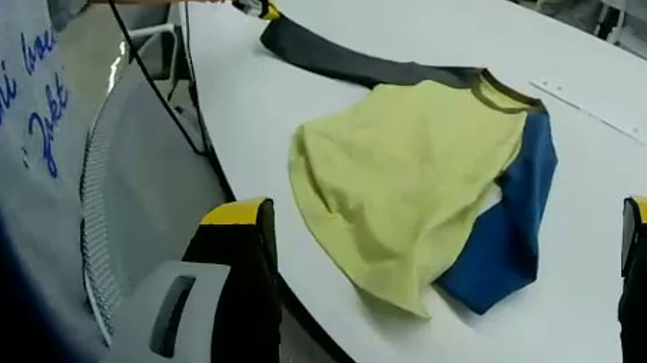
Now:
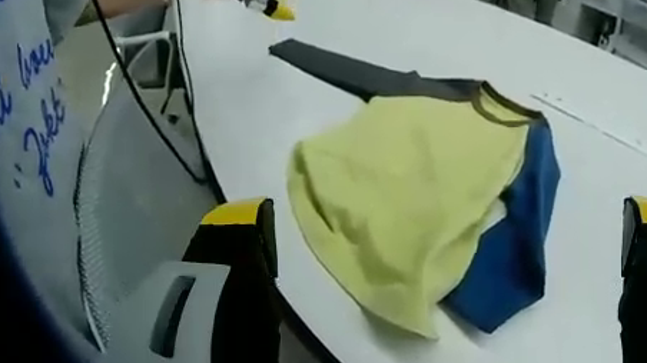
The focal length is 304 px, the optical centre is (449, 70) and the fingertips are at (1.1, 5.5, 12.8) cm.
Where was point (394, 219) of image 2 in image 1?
[390, 201]
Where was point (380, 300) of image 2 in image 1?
[373, 278]
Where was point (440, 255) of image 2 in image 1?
[433, 235]
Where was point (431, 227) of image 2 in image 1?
[426, 209]
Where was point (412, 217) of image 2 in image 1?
[408, 199]
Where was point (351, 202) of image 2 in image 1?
[349, 184]
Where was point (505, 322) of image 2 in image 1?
[496, 304]
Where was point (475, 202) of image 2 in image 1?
[471, 185]
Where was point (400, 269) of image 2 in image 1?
[394, 248]
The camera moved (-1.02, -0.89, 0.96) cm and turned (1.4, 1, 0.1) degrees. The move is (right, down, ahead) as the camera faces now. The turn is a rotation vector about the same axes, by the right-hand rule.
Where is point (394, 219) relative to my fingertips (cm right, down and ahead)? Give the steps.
In image 1: (390, 201)
Lens distortion: too large to triangulate
Depth ~ 29.8 cm
Right of the camera ~ -5.9 cm
Down from the camera ~ 16.2 cm
Offset = (right, down, depth) - fingertips = (-5.9, 16.2, 29.8) - (1.1, 5.5, 12.8) = (-7.0, 10.7, 17.0) cm
Between the fingers? no
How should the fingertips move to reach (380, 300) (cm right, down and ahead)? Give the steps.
In image 1: (373, 278)
Lens distortion: too large to triangulate
Depth ~ 20.2 cm
Right of the camera ~ -6.0 cm
Down from the camera ~ 20.0 cm
Offset = (right, down, depth) - fingertips = (-6.0, 20.0, 20.2) - (1.1, 5.5, 12.8) = (-7.1, 14.5, 7.4) cm
Between the fingers? no
